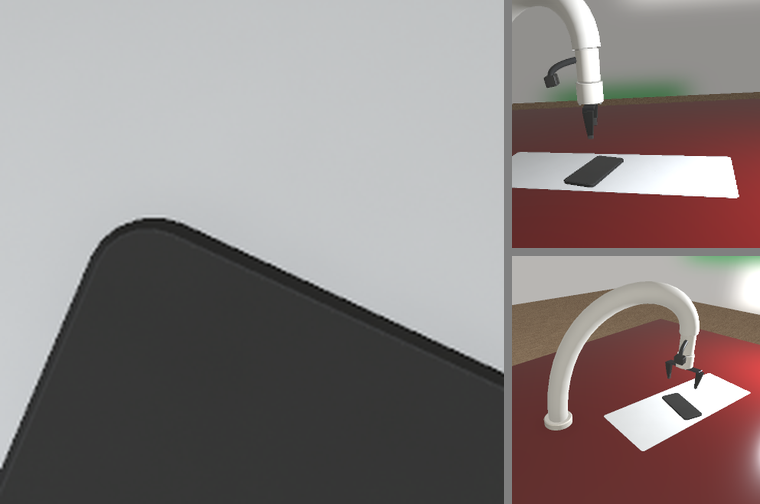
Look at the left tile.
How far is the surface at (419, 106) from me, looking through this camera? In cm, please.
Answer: 20.2cm
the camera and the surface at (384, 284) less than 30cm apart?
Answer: yes
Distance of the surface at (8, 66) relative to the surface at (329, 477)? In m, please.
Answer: 0.086m
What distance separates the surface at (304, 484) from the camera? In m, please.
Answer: 0.200m
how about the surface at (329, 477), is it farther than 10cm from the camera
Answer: yes
